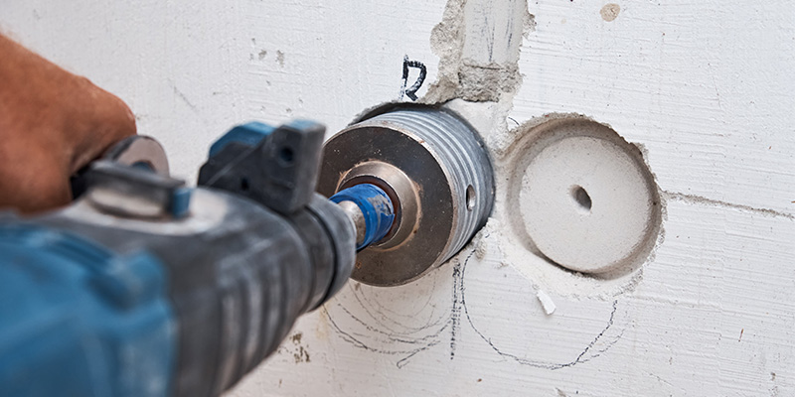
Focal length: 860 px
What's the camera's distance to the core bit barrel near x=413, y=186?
It's roughly 349mm from the lens.
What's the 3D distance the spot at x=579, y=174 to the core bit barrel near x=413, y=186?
About 78mm.
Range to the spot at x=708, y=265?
The spot at x=708, y=265 sits about 361mm away.
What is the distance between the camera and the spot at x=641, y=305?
I'd say 371mm.
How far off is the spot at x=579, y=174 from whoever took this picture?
Its depth is about 377mm.
